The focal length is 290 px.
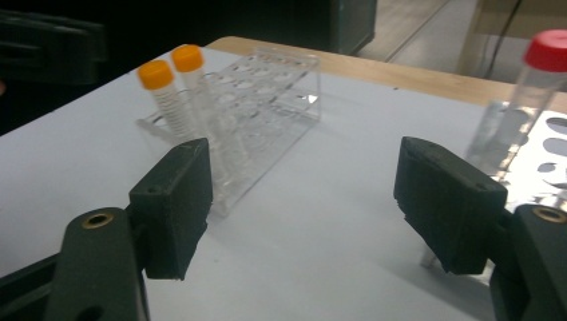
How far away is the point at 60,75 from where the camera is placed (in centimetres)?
13.4

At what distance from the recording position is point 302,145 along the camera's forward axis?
297 millimetres

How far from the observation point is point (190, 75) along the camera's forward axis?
201 millimetres

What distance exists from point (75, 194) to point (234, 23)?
51.87 inches

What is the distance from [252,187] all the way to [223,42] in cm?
42.2

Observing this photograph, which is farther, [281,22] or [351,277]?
[281,22]

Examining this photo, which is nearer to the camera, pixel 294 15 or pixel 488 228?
pixel 488 228

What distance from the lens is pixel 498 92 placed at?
1.171 ft

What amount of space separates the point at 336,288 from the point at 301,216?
6.3 centimetres

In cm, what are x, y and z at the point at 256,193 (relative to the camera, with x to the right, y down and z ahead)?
(-2.3, 2.8, 25.8)

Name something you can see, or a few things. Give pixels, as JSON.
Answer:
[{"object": "clear rack", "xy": [268, 100]}]

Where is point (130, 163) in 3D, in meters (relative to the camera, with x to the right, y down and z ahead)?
(-0.162, 0.003, 0.308)

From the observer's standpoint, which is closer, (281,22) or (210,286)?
(210,286)

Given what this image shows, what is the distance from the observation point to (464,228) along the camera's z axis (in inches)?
2.79

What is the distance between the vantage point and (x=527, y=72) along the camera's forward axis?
13.9 cm

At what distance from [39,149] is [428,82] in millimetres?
502

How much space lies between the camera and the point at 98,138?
0.349m

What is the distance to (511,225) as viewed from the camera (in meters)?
0.065
